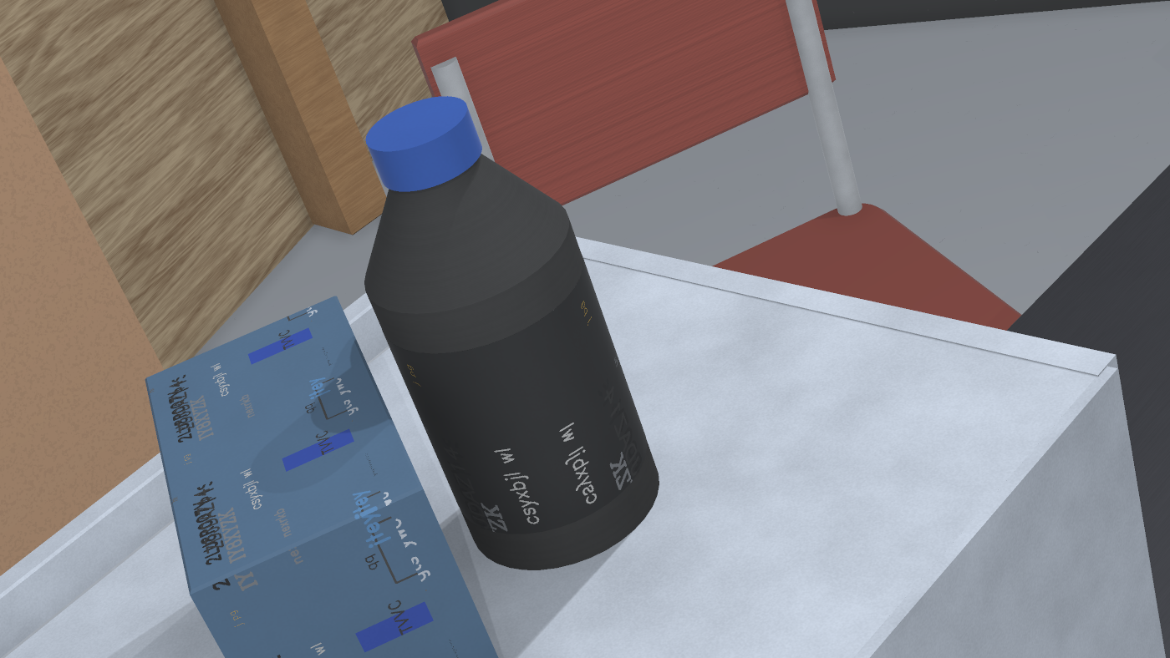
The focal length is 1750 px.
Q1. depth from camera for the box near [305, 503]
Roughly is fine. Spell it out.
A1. Eighteen inches

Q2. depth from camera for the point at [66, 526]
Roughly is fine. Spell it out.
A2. Twenty-six inches

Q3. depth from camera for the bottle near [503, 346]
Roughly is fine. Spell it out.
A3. Nineteen inches

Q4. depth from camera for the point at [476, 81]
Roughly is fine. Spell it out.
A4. Seventy inches

